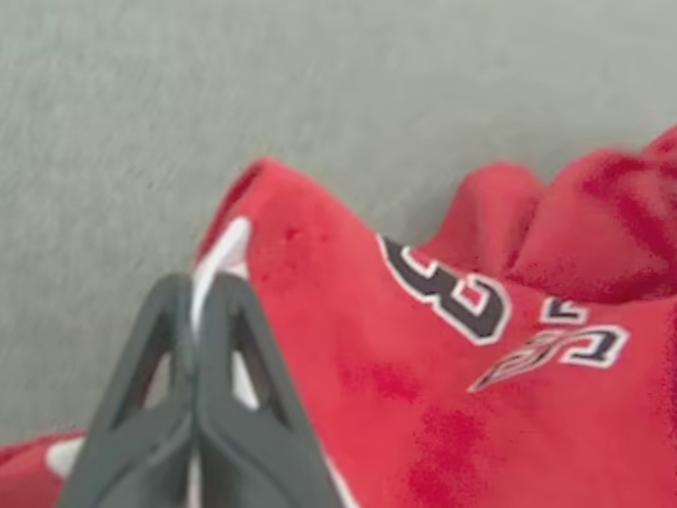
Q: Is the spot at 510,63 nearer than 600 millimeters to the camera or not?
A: Yes.
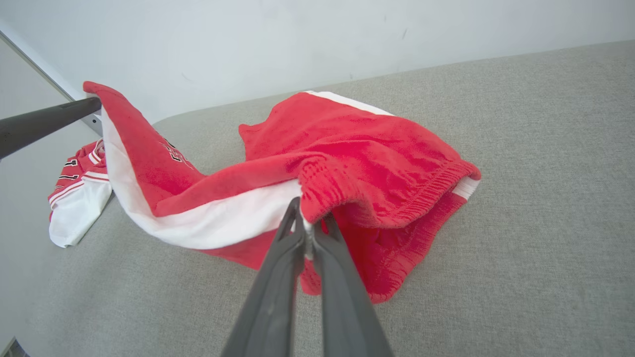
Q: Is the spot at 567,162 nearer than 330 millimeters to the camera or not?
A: Yes.
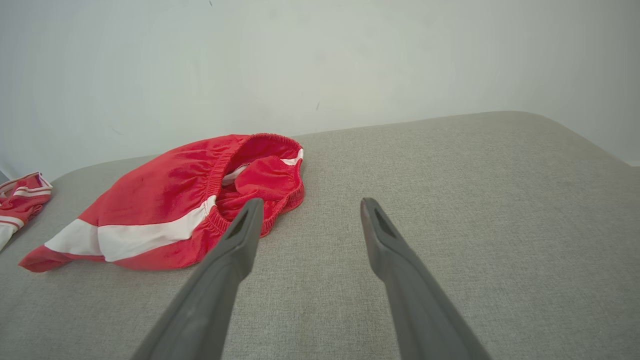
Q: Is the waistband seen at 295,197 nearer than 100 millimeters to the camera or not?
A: No.
